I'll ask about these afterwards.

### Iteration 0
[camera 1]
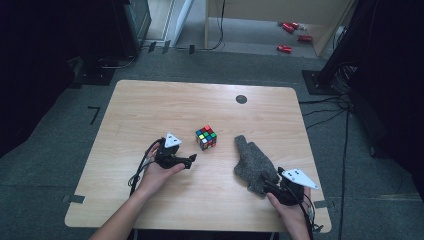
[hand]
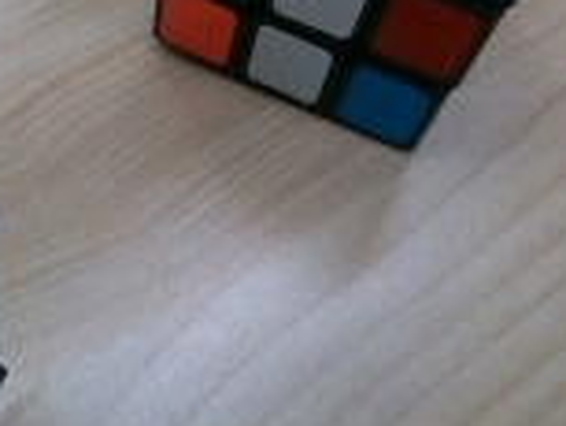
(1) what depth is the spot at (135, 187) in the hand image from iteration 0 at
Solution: 14.3 centimeters
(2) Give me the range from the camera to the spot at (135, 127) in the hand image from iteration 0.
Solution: 15.0 centimeters

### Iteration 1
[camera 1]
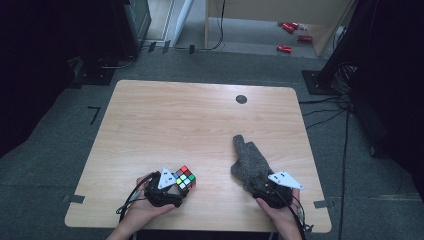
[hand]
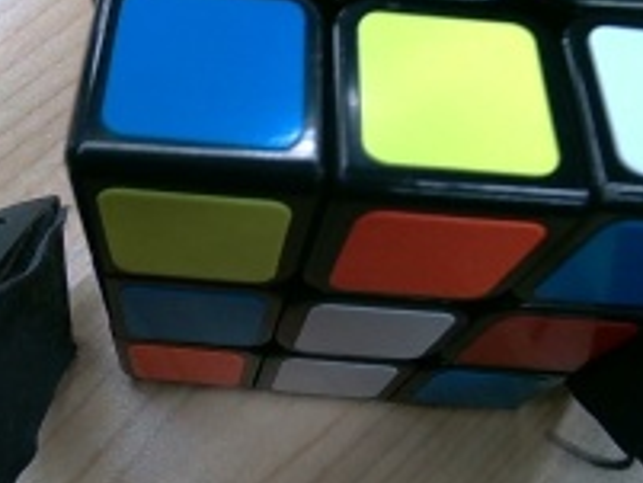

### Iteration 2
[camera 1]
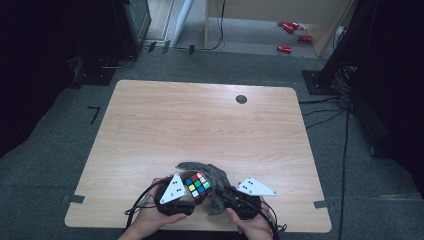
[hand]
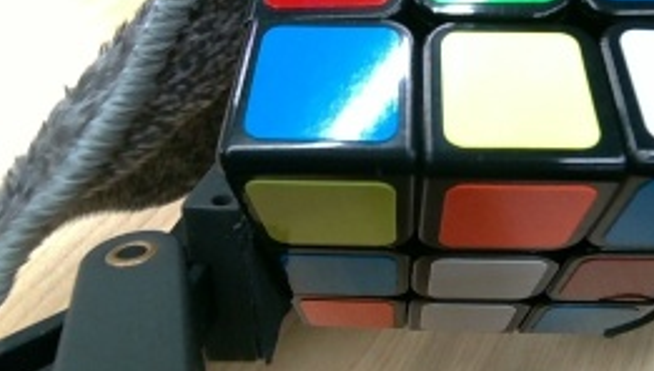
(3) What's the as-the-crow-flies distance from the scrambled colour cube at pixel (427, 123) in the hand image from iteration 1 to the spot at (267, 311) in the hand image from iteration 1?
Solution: 2.5 centimeters
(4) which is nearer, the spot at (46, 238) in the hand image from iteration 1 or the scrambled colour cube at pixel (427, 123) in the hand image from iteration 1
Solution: the scrambled colour cube at pixel (427, 123) in the hand image from iteration 1
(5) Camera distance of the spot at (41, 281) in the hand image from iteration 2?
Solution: 18.6 centimeters
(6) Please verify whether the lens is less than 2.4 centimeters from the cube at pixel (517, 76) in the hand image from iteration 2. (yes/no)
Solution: no
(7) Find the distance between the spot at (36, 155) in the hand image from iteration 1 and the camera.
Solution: 11.4 centimeters
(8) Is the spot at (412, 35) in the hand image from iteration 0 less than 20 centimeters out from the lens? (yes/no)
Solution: yes
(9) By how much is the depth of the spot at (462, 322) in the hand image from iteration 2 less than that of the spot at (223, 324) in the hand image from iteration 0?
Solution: 4.5 centimeters
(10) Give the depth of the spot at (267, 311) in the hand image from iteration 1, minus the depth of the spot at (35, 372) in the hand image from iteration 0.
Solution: -5.4 centimeters
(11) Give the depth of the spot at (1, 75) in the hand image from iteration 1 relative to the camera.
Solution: 12.0 centimeters
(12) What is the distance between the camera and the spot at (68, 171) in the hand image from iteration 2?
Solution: 11.8 centimeters
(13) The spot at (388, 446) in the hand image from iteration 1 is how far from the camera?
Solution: 10.0 centimeters
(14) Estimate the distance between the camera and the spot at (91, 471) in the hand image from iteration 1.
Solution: 9.3 centimeters
